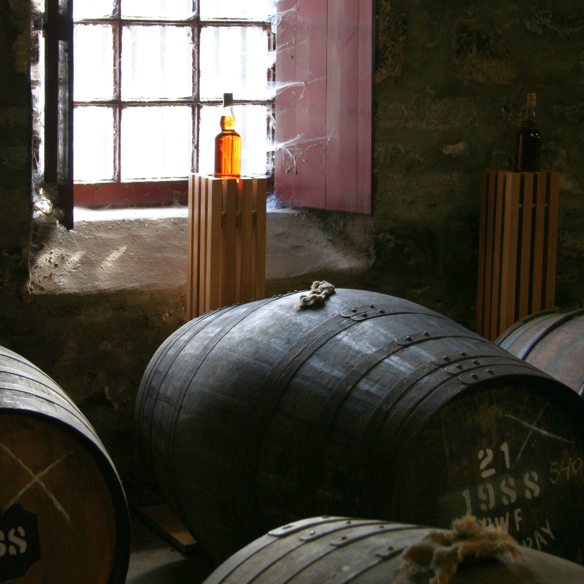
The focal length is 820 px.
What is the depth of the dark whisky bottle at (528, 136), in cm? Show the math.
Endpoints: (532, 92), (527, 171)
Physical size ~ 29.7 cm
Size in the image = sqrt((532 - 527)**2 + (171 - 92)**2) = 79 px
Depth = focal length * physical size / size in the image = 820 * 29.7 / 79 = 308.3 cm
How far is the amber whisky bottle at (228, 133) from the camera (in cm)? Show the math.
Endpoints: (229, 92), (226, 176)
Physical size ~ 28.4 cm
Size in the image = sqrt((229 - 226)**2 + (176 - 92)**2) = 84 px
Depth = focal length * physical size / size in the image = 820 * 28.4 / 84 = 277.2 cm
